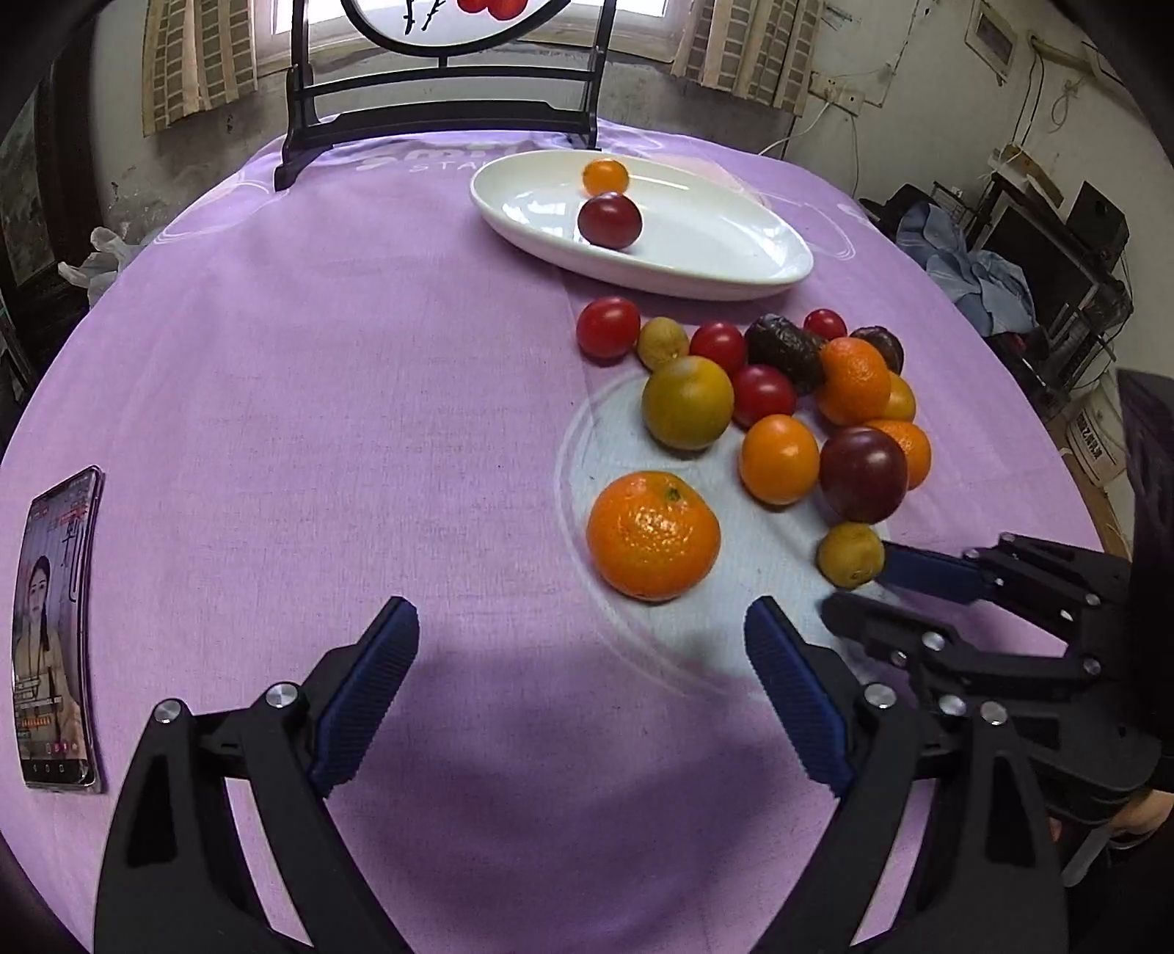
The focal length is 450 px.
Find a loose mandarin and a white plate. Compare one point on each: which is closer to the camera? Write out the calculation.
Loose mandarin: at (654, 536), depth: about 13.1 cm
White plate: at (734, 243), depth: about 31.8 cm
Depths: 13.1 < 31.8
Answer: loose mandarin
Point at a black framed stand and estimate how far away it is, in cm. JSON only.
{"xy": [441, 111], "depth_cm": 36.6}
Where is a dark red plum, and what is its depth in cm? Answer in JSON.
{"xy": [610, 219], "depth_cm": 24.0}
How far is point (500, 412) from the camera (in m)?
0.188
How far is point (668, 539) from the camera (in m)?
0.131
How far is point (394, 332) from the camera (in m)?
0.207
